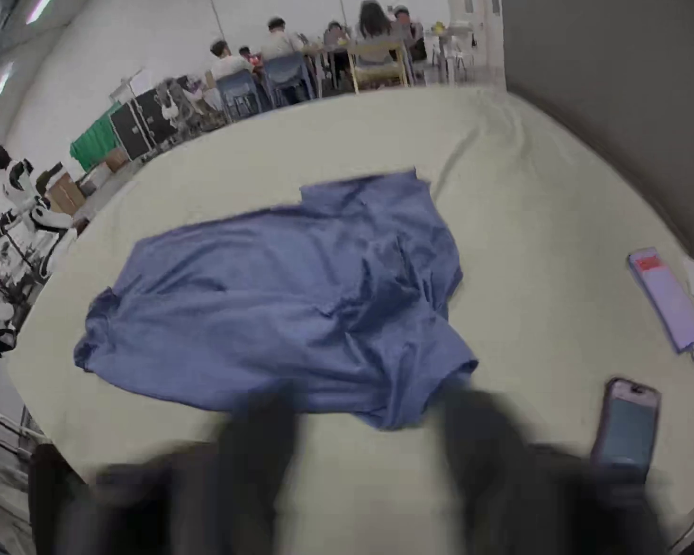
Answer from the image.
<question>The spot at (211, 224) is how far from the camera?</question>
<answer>~50.1 centimetres</answer>
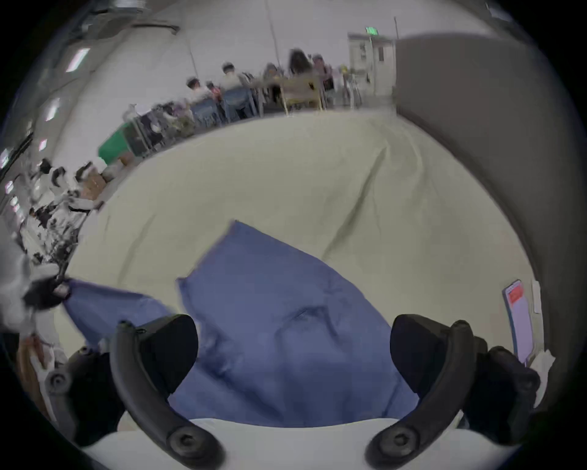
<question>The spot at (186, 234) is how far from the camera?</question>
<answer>~32.9 centimetres</answer>
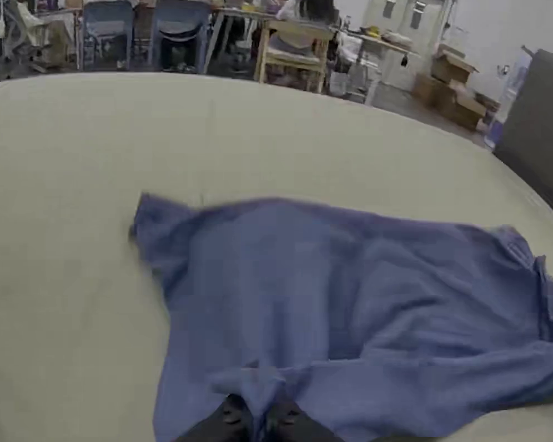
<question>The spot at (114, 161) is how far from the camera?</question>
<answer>~42.9 centimetres</answer>
